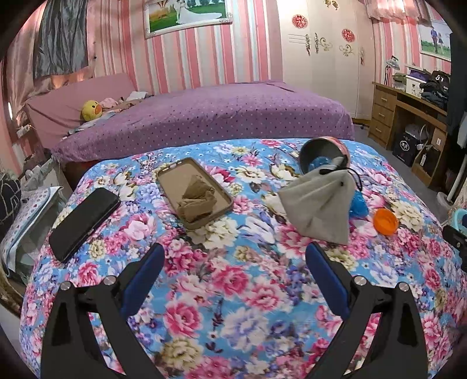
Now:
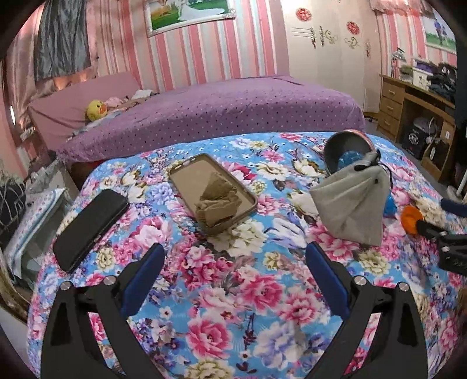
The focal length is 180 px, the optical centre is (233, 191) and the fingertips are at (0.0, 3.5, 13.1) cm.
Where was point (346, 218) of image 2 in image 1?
[312, 218]
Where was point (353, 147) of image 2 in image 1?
[329, 152]
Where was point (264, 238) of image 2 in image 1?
[236, 234]
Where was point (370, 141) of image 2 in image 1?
[344, 147]
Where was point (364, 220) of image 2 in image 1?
[330, 220]
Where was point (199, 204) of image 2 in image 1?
[180, 202]
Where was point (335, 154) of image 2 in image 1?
[309, 160]
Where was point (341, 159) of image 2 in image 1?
[312, 164]
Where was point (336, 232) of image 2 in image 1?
[304, 230]
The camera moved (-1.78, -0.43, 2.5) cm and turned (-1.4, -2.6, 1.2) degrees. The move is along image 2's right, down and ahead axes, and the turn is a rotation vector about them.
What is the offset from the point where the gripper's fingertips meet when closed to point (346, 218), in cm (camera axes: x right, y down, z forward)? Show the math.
Match in image 1: (312, 218)
Lens distortion: too large to triangulate
Depth by eye ≈ 14.9 cm
Right of the camera ≈ 10.9 cm
Down from the camera ≈ 2.6 cm
From the fingertips = (right, down, depth) − fingertips = (10.9, 2.6, 14.9) − (0.0, 3.5, 13.1) = (10.9, -0.9, 1.8) cm
Between the fingers? no
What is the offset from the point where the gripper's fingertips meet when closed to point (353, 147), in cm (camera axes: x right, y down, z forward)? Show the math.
Match in image 1: (329, 152)
Lens distortion: too large to triangulate
Depth by eye ≈ 19.3 cm
Right of the camera ≈ 15.7 cm
Down from the camera ≈ -5.8 cm
From the fingertips = (right, down, depth) − fingertips = (15.7, -5.8, 19.3) − (0.0, 3.5, 13.1) = (15.7, -9.3, 6.2) cm
Between the fingers? no
